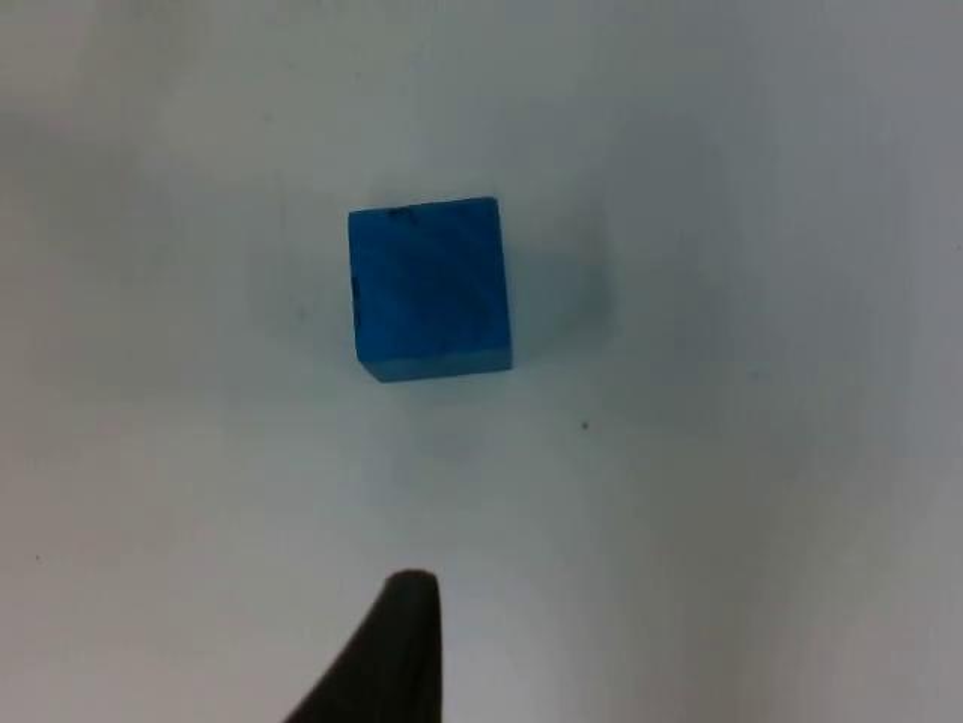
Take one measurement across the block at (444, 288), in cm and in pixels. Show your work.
Physical span ≈ 5.0 cm
Edges: (352, 297), (506, 283)
Span in the image = √((506 - 352)² + (297 - 283)²) = 155 px
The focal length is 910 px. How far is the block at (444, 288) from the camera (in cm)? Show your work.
Depth = focal length · physical span / span in the image = 910 · 5.0 / 155 = 29.4 cm
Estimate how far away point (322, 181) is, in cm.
35.5
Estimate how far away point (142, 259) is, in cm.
35.4
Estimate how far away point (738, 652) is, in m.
0.32
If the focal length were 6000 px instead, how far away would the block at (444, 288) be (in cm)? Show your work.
Depth = focal length · physical span / span in the image = 6000 · 5.0 / 155 = 193.5 cm
